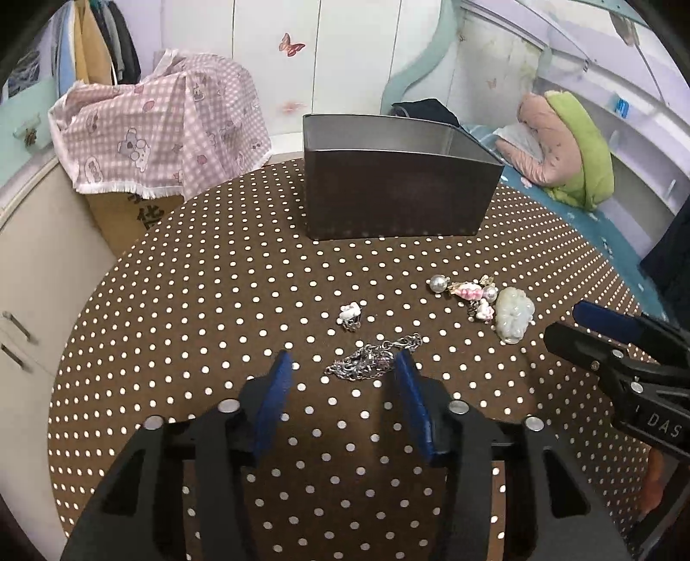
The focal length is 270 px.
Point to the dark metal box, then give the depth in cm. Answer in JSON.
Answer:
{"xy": [397, 203], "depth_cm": 17.1}

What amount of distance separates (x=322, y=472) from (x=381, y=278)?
0.12 meters

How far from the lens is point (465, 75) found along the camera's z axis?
1.08 meters

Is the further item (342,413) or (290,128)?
(290,128)

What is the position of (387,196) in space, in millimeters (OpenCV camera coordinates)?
(27, -60, 165)

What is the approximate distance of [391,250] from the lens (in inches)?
7.24

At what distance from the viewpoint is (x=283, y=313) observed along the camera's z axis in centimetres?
14.6

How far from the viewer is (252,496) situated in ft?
0.28

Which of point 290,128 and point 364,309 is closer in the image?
point 364,309

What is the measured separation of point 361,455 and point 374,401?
0.03 metres

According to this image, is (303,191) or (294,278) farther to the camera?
(303,191)

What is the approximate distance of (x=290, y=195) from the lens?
0.22 meters

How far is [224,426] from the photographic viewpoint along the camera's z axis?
6.3 centimetres

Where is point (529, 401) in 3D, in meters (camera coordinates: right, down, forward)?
(0.104, 0.063, 0.115)

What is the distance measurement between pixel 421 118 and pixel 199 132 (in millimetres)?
1028

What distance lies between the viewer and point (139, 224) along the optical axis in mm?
621

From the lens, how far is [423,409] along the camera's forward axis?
7.4 cm

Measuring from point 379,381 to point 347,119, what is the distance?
20.4cm
